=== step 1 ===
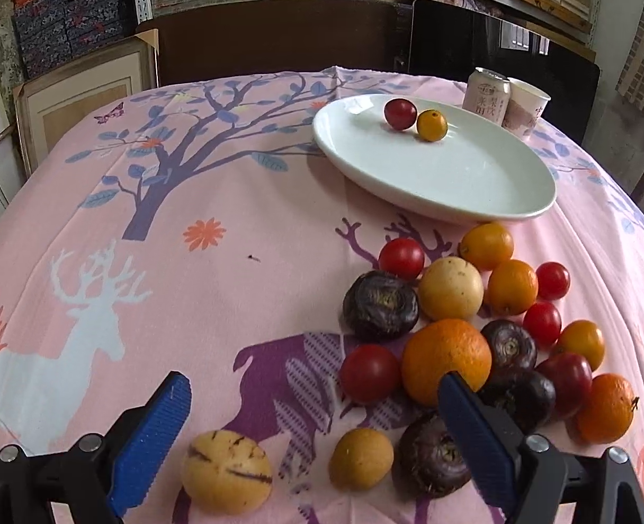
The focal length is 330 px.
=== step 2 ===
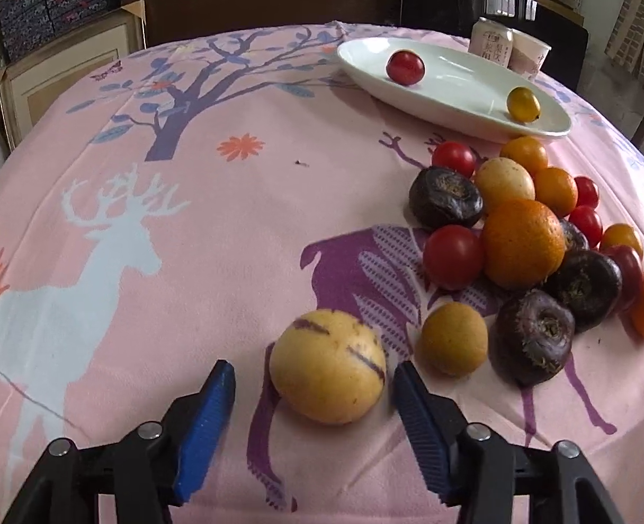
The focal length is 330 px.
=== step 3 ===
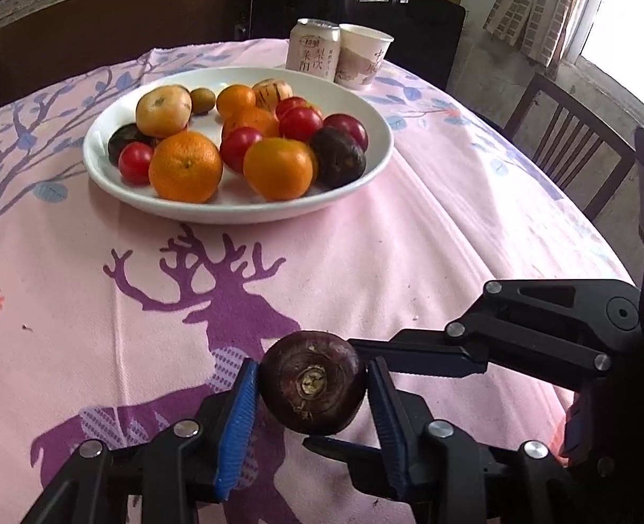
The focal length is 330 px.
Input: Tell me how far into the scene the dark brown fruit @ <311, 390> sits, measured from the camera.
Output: ~10.9 centimetres.
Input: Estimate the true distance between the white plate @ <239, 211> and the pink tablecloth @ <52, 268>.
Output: ~13.1 centimetres.
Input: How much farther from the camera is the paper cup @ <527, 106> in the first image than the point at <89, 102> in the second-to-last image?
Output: 7.0 centimetres.
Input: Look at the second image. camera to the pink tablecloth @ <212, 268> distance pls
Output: ~15.0 centimetres.
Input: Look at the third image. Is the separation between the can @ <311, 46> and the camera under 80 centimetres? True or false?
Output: True.
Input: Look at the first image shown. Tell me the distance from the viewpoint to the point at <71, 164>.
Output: ~31.1 centimetres.
